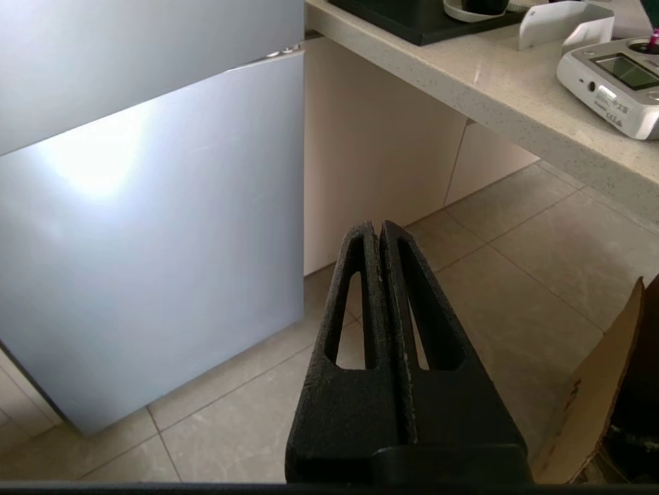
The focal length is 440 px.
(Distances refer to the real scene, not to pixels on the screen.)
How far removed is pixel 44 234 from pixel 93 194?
0.304ft

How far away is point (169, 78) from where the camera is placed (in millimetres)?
658

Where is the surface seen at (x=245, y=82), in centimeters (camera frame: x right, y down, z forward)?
(-14.0, -27.2, 73.3)

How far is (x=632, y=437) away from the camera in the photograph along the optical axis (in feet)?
3.307

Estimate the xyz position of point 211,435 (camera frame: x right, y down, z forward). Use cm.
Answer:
(-28.5, 44.9, 106.5)

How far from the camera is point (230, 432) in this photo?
107.2 centimetres

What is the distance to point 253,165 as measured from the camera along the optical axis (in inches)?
33.20

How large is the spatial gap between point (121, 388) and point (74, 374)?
0.131 m

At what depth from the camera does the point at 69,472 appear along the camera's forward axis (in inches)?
39.04

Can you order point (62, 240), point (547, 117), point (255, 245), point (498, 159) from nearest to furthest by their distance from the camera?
point (547, 117)
point (62, 240)
point (255, 245)
point (498, 159)

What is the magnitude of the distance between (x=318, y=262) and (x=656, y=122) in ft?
3.120

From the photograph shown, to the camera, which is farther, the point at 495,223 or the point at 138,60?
the point at 495,223

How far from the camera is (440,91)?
0.603m

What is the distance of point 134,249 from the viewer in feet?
2.614

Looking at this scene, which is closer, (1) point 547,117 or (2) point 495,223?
(1) point 547,117

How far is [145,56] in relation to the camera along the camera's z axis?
619 mm

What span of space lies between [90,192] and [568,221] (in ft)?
5.138

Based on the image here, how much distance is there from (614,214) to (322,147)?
4.151 ft

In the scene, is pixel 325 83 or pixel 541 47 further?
pixel 325 83

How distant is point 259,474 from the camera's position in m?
1.006

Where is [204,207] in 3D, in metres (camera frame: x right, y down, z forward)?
(-0.235, -0.076, 0.832)

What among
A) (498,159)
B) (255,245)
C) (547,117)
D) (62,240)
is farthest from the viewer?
(498,159)

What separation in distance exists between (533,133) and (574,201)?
1380 millimetres
